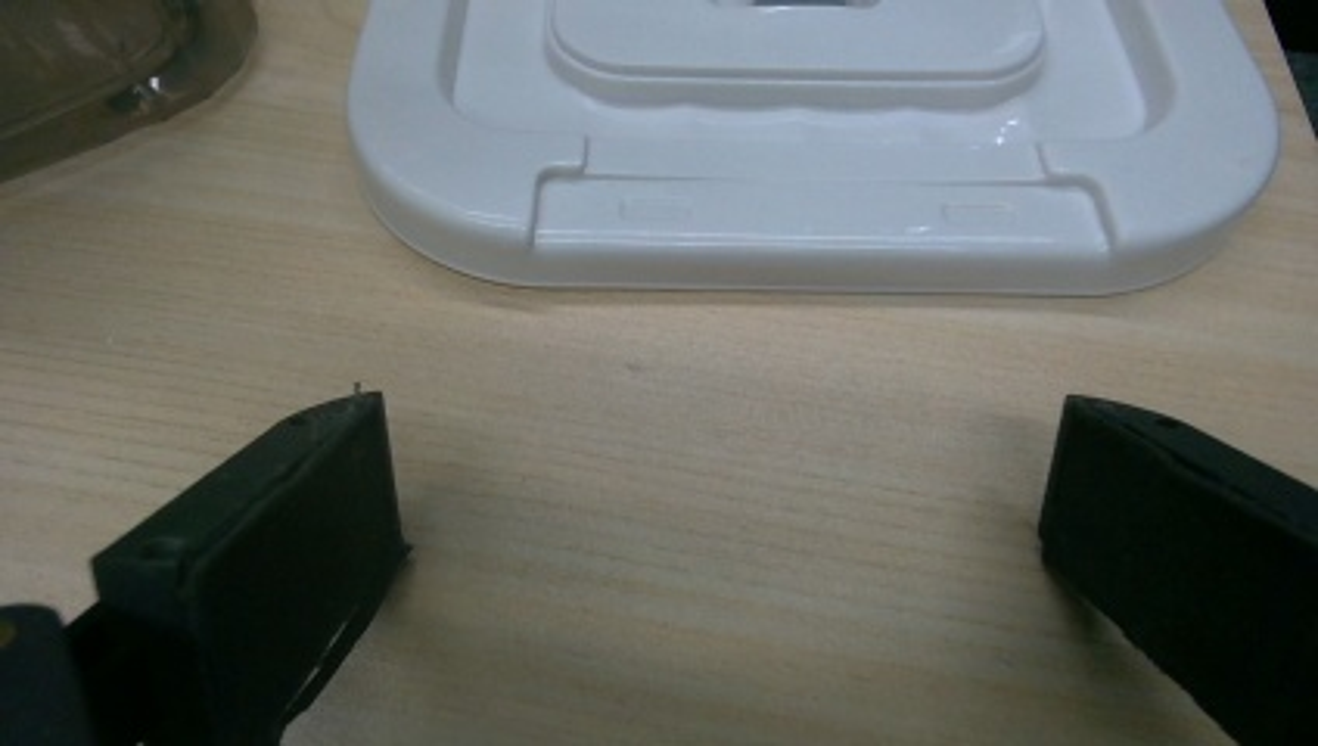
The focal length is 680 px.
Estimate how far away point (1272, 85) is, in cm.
13.7
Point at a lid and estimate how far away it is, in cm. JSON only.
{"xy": [809, 188], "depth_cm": 11.2}
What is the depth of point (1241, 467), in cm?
6.3
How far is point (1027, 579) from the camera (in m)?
0.09
